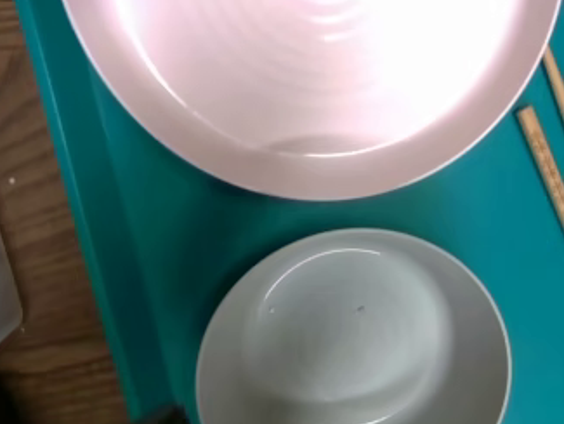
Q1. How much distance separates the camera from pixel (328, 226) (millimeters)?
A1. 248

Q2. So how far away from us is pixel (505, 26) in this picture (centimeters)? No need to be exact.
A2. 22

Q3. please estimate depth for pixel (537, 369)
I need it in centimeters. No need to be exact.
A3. 25

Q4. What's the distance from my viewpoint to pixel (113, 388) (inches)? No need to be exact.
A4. 10

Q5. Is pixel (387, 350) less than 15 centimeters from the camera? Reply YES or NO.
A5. NO.

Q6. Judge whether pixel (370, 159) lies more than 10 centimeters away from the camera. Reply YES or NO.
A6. YES.

